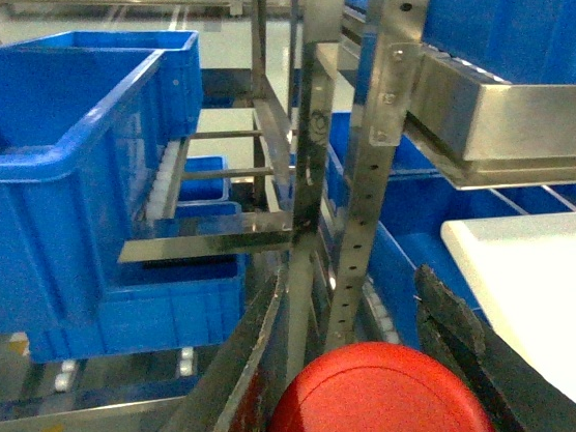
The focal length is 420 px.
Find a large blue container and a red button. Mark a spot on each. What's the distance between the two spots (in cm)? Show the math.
Large blue container: pixel (56, 178), depth ~ 31.0 cm
Red button: pixel (381, 396), depth ~ 6.7 cm
Gap in the image plane ~ 20.5 cm
Depth gap = 31.0 - 6.7 = 24.3 cm
Straight-line distance = sqrt(gap in the image plane**2 + depth gap**2) = sqrt(20.5**2 + 24.3**2) = 31.8 cm
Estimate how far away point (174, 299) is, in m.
0.784
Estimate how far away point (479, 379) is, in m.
0.066
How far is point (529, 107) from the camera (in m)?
0.372
